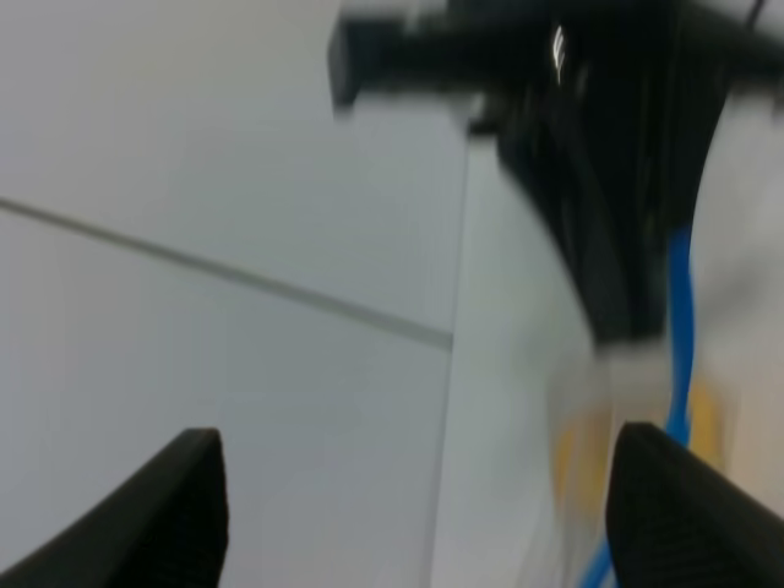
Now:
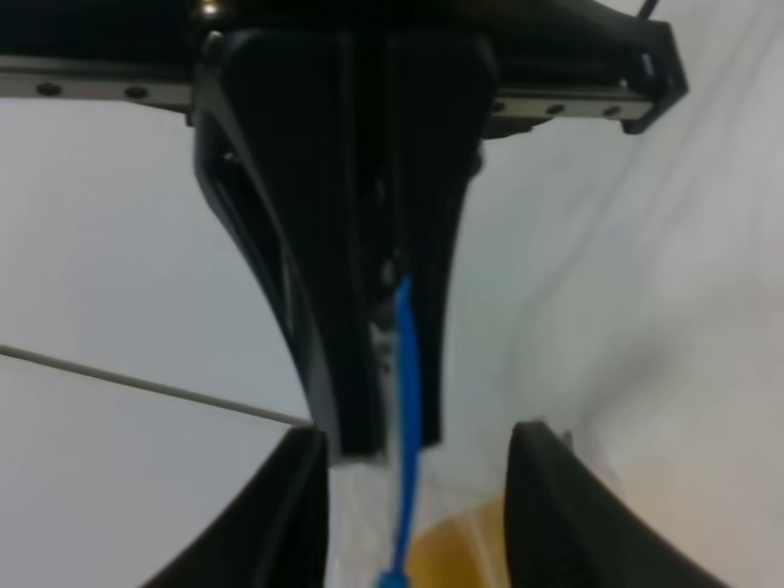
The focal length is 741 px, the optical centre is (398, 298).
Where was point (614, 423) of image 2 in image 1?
[709, 323]
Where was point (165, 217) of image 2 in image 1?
[293, 138]
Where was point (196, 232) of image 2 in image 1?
[319, 152]
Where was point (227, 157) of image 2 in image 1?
[529, 133]
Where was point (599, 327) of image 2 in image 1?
[697, 248]
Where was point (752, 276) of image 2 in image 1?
out of view
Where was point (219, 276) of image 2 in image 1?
[339, 192]
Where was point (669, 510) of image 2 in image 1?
[754, 386]
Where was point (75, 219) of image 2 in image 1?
[219, 139]
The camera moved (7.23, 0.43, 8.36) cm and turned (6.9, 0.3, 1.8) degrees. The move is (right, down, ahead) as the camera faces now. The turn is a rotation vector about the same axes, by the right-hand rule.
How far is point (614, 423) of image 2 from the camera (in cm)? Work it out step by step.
In image 1: (709, 323)
Lens distortion: small
Corrected for the turn = (709, 323) rotated by (-6.9, -0.3, -1.8) degrees = (710, 403)
Disparity in x = 710 - 614 = 96 px
Pixels from centre = 710 - 398 = 312 px
Depth = (focal length * move right - pixels from centre * move ahead) / disparity = (741 * 7.23 - 312 * 8.36) / 96 = (5357.43 - 2608.32) / 96 = 2749.11 / 96 = 28.6 cm
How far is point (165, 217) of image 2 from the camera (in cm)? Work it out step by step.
In image 1: (293, 138)
Lens distortion: small
Corrected for the turn = (293, 138) rotated by (-6.9, -0.3, -1.8) degrees = (287, 233)
Disparity in x = 287 - 165 = 122 px
Pixels from centre = 287 - 398 = -111 px
Depth = (focal length * move right - pixels from centre * move ahead) / disparity = (741 * 7.23 - (-111) * 8.36) / 122 = (5357.43 - (-927.96)) / 122 = 6285.39 / 122 = 51.5 cm
